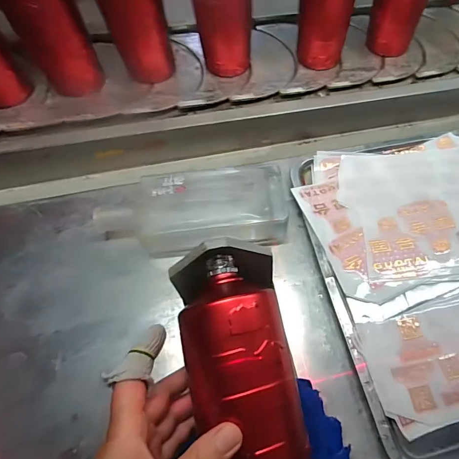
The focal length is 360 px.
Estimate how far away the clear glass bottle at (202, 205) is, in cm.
43.7
